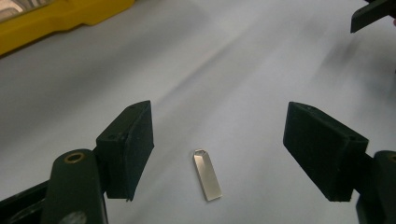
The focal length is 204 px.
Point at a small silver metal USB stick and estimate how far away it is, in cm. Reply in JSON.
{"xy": [207, 173], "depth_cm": 15.5}
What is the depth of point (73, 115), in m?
0.15
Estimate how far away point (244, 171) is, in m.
0.17
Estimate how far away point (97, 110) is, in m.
0.16
